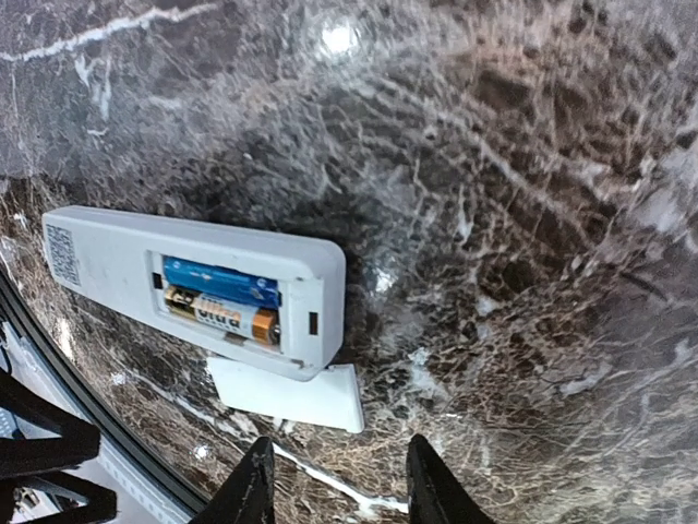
**How much distance separates the camera from the spot at [639, 394]?
1) 1.9 inches
2) 3.1 inches**
2

**What's the distance to the spot at [321, 460] from the camera position?
1) 1.3 inches
2) 10.7 inches
3) 5.3 inches
4) 2.6 inches**
3

**Any idea how far the spot at [321, 460] is from the spot at [128, 338]?
1) 0.4 inches
2) 4.4 inches
3) 2.0 inches
4) 0.9 inches**
2

**Given the spot at [612, 259] and the spot at [545, 467], return the one farther from the camera.
1) the spot at [612, 259]
2) the spot at [545, 467]**
2

**What's the distance to the spot at [321, 154] from the camera position?
1) 7.2 inches
2) 13.5 inches
3) 3.8 inches**
3

